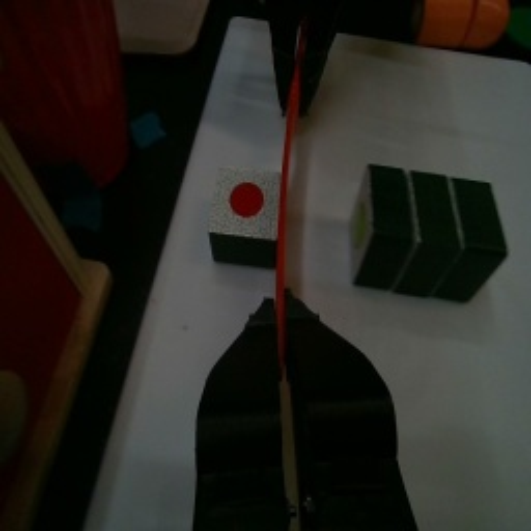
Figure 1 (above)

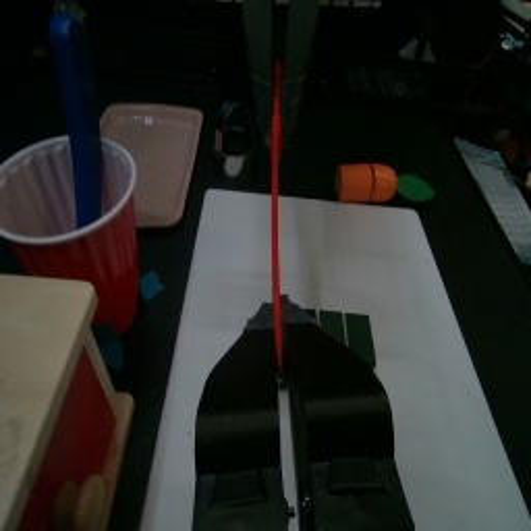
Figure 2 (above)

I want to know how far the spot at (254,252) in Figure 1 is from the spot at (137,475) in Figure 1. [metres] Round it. 0.09
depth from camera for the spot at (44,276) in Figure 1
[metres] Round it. 0.14
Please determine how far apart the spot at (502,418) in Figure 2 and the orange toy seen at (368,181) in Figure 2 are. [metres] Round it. 0.24
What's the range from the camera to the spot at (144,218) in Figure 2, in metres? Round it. 0.37
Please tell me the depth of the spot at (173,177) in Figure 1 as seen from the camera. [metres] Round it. 0.21
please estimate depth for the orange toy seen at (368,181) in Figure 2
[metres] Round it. 0.41
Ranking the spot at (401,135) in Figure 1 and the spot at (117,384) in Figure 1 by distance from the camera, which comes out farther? spot at (401,135) in Figure 1
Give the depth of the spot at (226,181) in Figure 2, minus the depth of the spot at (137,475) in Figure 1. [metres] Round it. 0.30
